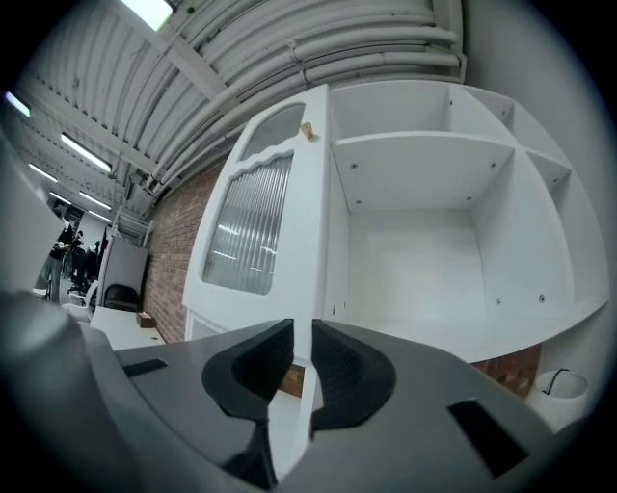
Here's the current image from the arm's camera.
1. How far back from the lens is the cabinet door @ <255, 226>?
0.217 meters
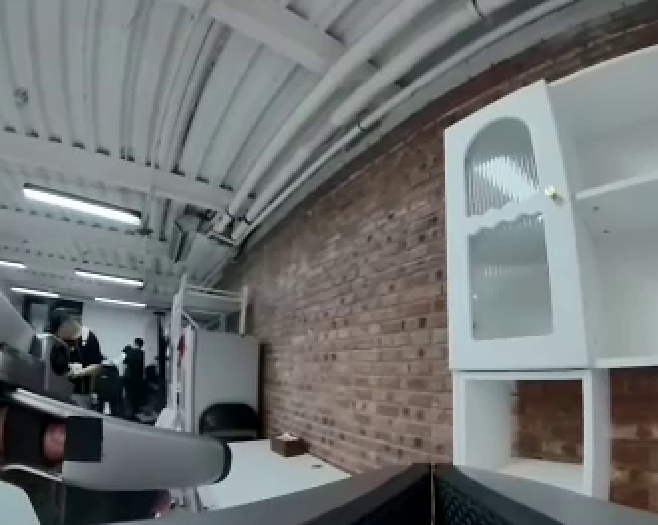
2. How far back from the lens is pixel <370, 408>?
1.229 meters
